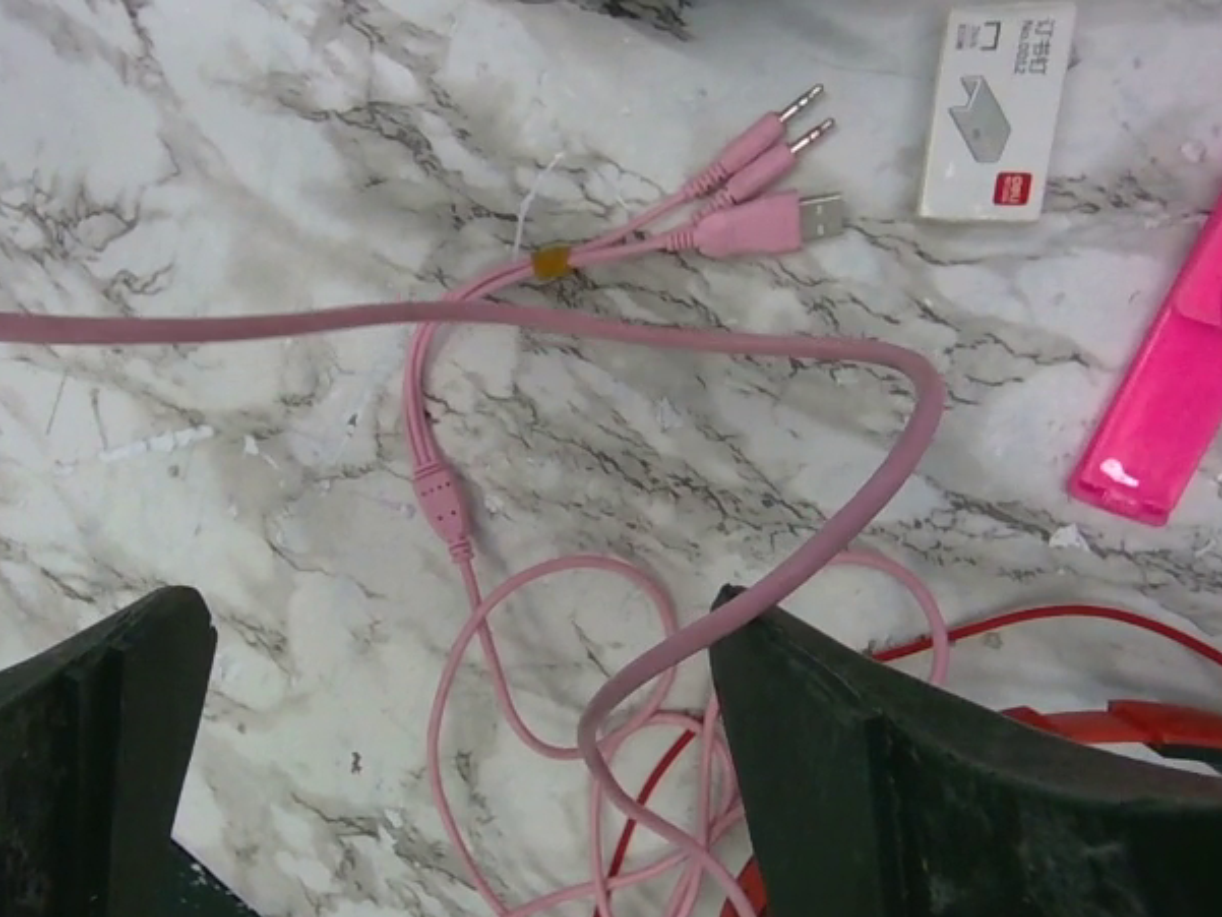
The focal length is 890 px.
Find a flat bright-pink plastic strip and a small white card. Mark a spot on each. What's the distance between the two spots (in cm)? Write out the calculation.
Flat bright-pink plastic strip: at (1196, 346), depth ≈ 23.4 cm
Small white card: at (1001, 84), depth ≈ 23.3 cm
Difference across the image ≈ 8.8 cm
Depth difference = 23.4 − 23.3 = 0.1 cm
Total distance = √(difference across the image² + depth difference²) = √(8.8² + 0.1²) = 8.8 cm
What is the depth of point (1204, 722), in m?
0.229
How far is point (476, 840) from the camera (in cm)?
34.0
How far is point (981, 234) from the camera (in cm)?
25.3
